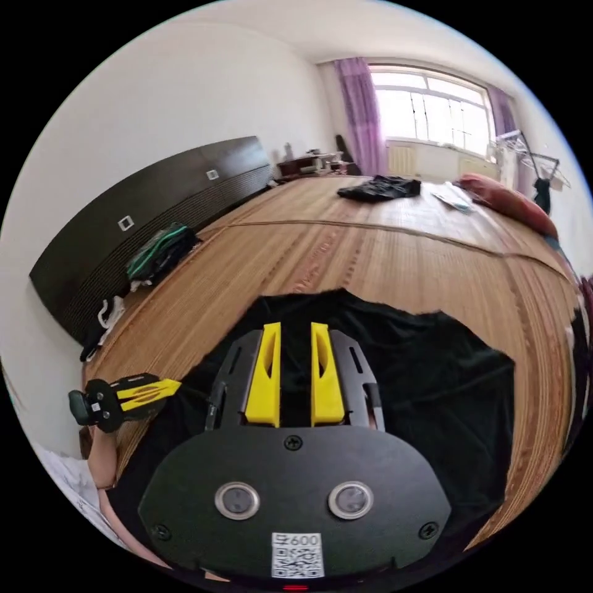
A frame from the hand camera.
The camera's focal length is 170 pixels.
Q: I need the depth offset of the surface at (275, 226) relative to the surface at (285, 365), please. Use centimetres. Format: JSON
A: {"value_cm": 40.6}
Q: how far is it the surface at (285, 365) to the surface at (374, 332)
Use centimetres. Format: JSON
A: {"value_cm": 16.5}
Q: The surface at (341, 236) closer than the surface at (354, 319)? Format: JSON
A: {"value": false}
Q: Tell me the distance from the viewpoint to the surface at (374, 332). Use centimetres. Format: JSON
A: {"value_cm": 28.2}
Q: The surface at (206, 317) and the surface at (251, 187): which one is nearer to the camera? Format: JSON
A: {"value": "surface at (206, 317)"}
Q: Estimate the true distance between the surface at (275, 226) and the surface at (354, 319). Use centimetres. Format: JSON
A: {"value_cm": 55.9}
